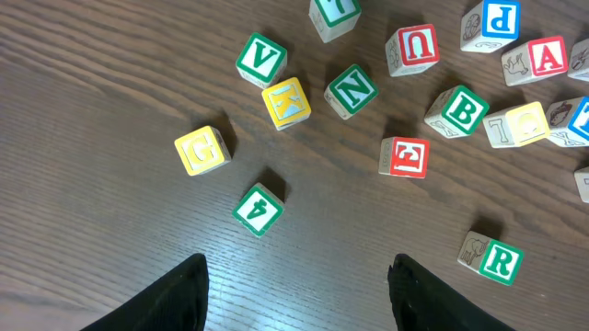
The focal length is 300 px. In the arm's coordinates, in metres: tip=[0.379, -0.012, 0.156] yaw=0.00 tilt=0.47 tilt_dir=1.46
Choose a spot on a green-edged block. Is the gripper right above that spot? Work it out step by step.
Green-edged block: at (259, 211)
Spot straight below the gripper: (285, 211)
Gap right in the image ≈ -0.020 m
Gap up in the image ≈ 0.001 m
Image right, in the arm's axes = (cos(yaw), sin(yaw)) = (cos(0.00), sin(0.00)) = (1.000, 0.000)
Image up, in the arm's axes = (-sin(yaw), cos(yaw)) = (0.000, 1.000)
Move = gap right × image right + gap up × image up = -0.020 × (1.000, 0.000) + 0.001 × (0.000, 1.000) = (-0.020, 0.001) m
New position = tip + move = (0.379, -0.012) + (-0.020, 0.001) = (0.359, -0.011) m
Length of the move = √((-0.020)² + 0.001²) = 0.02002 m
Lined up (within 0.02 m)? 0.02002 ≥ 0.02, so no
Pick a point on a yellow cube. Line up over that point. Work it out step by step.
Yellow cube: at (285, 99)
Spot straight below the gripper: (285, 211)
Gap right in the image ≈ -0.001 m
Gap up in the image ≈ 0.086 m
Image right, in the arm's axes = (cos(yaw), sin(yaw)) = (cos(0.00), sin(0.00)) = (1.000, 0.000)
Image up, in the arm's axes = (-sin(yaw), cos(yaw)) = (0.000, 1.000)
Move = gap right × image right + gap up × image up = -0.001 × (1.000, 0.000) + 0.086 × (0.000, 1.000) = (-0.001, 0.086) m
New position = tip + move = (0.379, -0.012) + (-0.001, 0.086) = (0.378, 0.074) m
Length of the move = √((-0.001)² + 0.086²) = 0.086 m
Lined up already (within 0.02 m)? 0.086 ≥ 0.02, so no
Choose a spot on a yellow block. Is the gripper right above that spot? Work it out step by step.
Yellow block: at (526, 119)
Spot straight below the gripper: (285, 211)
Gap right in the image ≈ 0.191 m
Gap up in the image ≈ 0.075 m
Image right, in the arm's axes = (cos(yaw), sin(yaw)) = (cos(0.00), sin(0.00)) = (1.000, 0.000)
Image up, in the arm's axes = (-sin(yaw), cos(yaw)) = (0.000, 1.000)
Move = gap right × image right + gap up × image up = 0.191 × (1.000, 0.000) + 0.075 × (0.000, 1.000) = (0.191, 0.075) m
New position = tip + move = (0.379, -0.012) + (0.191, 0.075) = (0.570, 0.063) m
Length of the move = √(0.191² + 0.075²) = 0.205 m
Lined up (within 0.02 m)? 0.205 ≥ 0.02, so no
